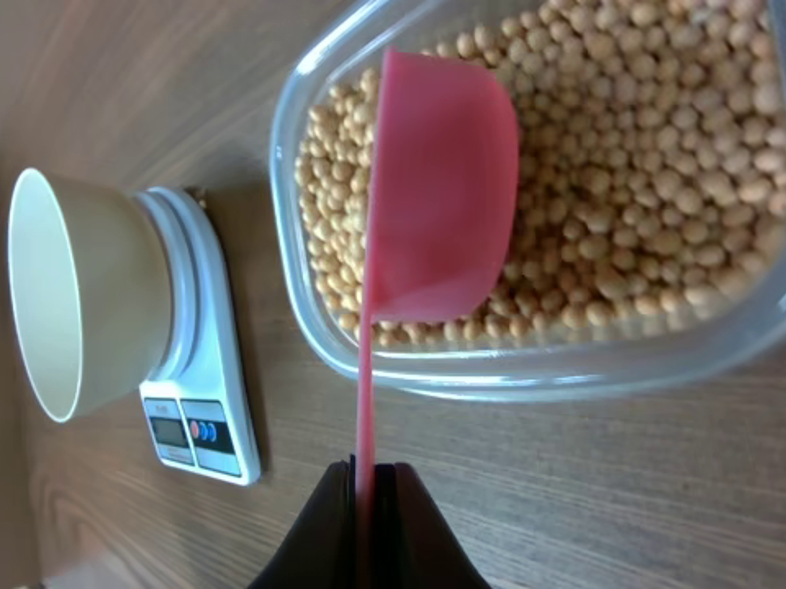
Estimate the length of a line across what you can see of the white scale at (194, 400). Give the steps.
Actual size ≈ 21.3 cm
Opposite edges: (158, 189), (208, 476)
Size in the image = sqrt((208 - 158)^2 + (476 - 189)^2) = 291 px
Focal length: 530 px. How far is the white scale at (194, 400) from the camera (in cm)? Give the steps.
Depth = focal length * actual size / size in the image = 530 * 21.3 / 291 = 38.8 cm
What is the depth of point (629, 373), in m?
0.12
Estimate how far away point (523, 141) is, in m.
0.16
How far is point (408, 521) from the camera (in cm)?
6.9
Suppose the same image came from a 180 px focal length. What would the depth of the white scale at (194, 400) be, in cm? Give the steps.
Depth = focal length * actual size / size in the image = 180 * 21.3 / 291 = 13.2 cm
